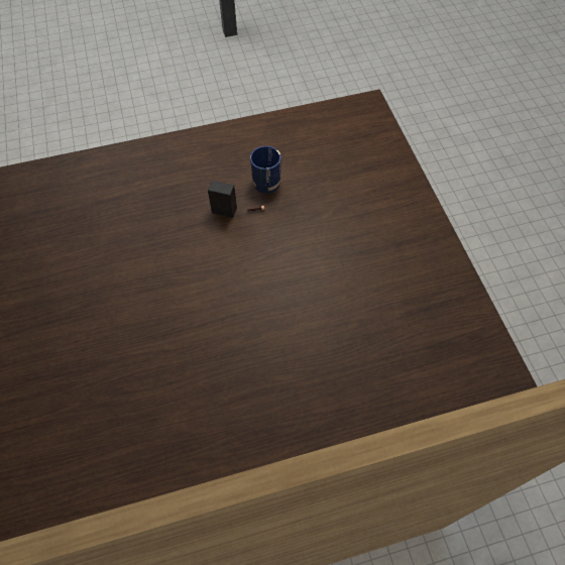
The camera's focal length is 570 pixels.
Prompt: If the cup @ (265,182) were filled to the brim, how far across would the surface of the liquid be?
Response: 2 inches.

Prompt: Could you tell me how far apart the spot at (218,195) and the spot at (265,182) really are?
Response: 4 inches.

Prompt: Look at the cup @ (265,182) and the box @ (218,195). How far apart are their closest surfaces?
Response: 2 inches.

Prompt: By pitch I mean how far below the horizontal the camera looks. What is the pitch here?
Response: 60°.

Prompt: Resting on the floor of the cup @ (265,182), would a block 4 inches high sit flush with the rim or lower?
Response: No.

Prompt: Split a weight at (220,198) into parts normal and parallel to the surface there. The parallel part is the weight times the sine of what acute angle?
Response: 89°.

